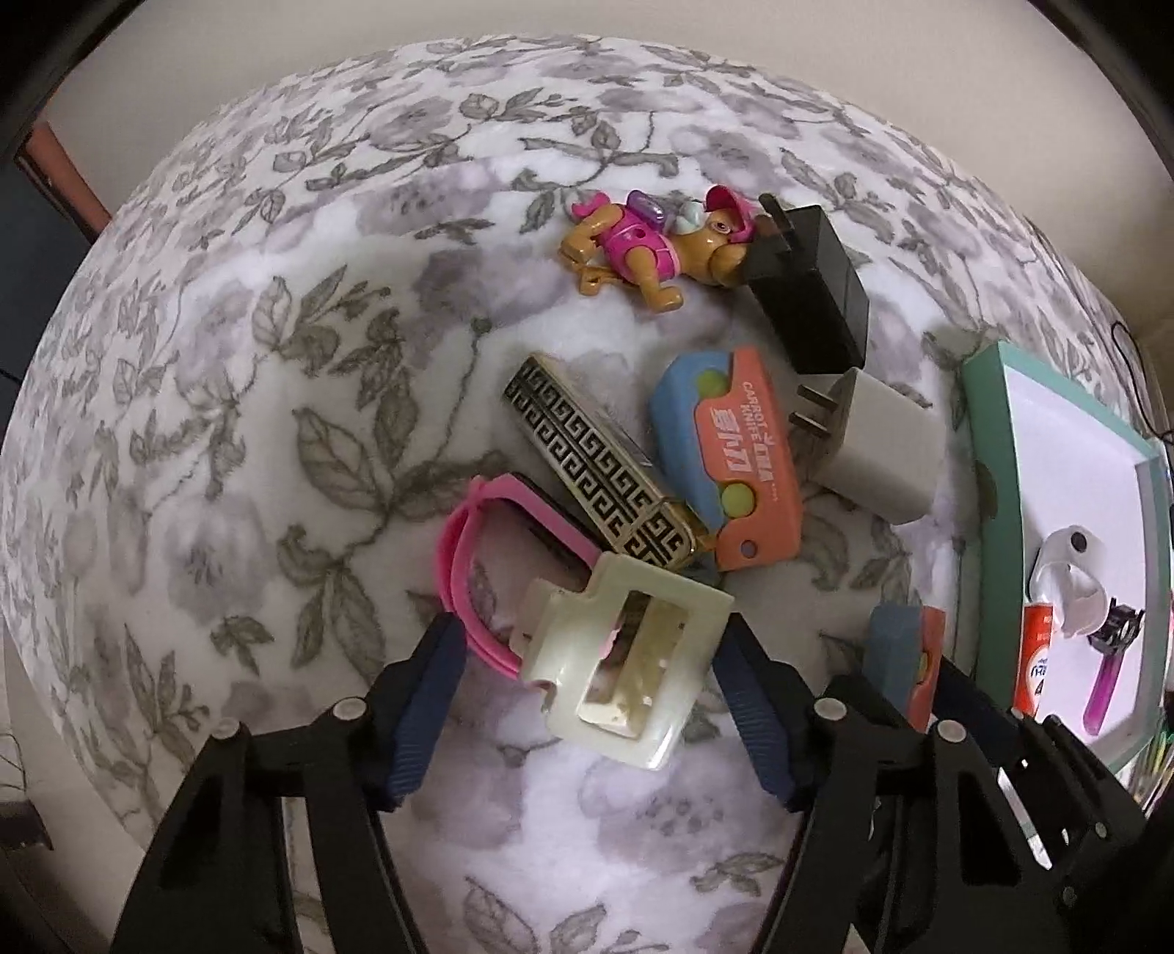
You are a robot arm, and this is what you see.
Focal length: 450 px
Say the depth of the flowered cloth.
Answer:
That's 151 mm.
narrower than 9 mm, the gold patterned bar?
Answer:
Nope
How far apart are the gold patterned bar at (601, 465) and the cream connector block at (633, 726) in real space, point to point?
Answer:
Looks like 69 mm.
